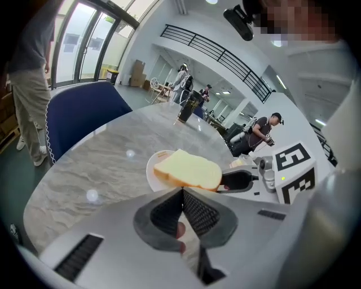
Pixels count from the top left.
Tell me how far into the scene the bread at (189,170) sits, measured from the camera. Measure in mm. Approximately 161 millimeters.
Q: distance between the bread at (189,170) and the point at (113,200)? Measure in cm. Approximately 14.7 centimeters.
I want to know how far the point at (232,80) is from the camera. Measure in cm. Approximately 284.5 centimeters.
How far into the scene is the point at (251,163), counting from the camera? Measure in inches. Approximately 12.2 inches.
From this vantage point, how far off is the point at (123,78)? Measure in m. Approximately 2.595 meters.
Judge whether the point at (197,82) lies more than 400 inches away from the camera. No.
